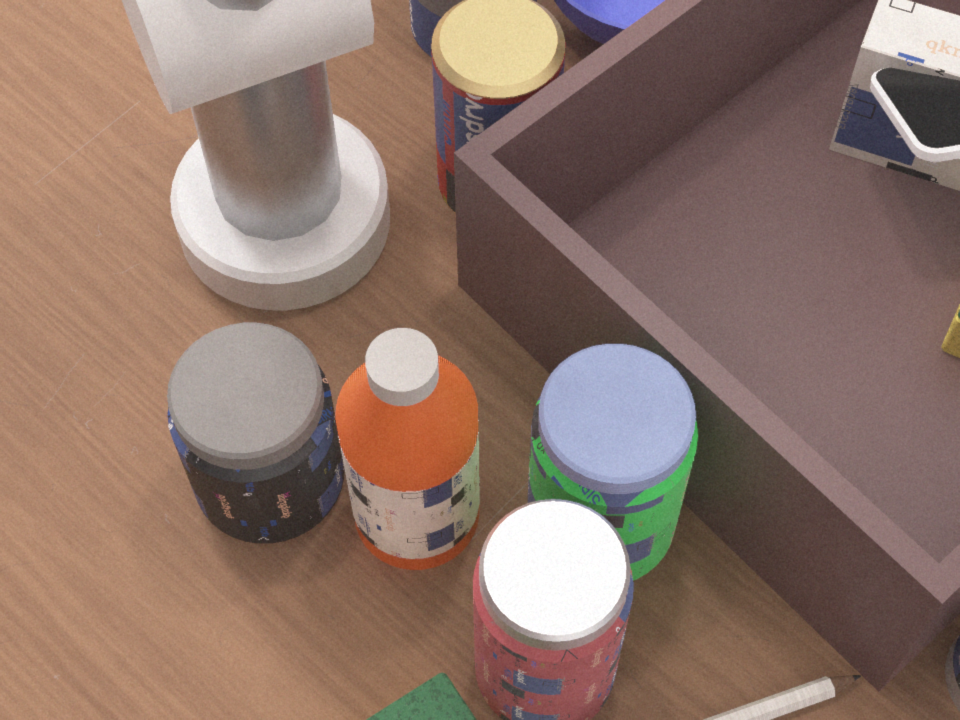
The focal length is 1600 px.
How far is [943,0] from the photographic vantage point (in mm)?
950

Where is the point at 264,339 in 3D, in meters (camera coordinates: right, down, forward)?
(-0.099, -0.009, 0.732)

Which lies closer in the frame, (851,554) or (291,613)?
(851,554)

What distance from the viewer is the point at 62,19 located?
95.1cm

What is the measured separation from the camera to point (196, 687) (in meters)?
0.755

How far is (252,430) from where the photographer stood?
71.0cm

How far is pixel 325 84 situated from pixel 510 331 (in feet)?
0.539

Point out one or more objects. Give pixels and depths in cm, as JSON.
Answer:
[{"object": "jar", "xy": [617, 444], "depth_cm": 68.0}]

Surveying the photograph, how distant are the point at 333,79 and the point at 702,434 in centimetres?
33.6

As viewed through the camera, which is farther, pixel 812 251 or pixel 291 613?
pixel 812 251

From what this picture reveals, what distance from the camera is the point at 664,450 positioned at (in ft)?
2.225

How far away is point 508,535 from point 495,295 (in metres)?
0.206

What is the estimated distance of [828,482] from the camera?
673 millimetres

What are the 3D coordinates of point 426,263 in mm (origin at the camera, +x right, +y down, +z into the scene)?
(-29, -52, 867)

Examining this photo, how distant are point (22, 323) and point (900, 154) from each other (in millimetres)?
484

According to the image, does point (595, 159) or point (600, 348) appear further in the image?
point (595, 159)

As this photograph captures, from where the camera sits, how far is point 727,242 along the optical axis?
86.9 centimetres

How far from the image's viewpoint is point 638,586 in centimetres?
77.8
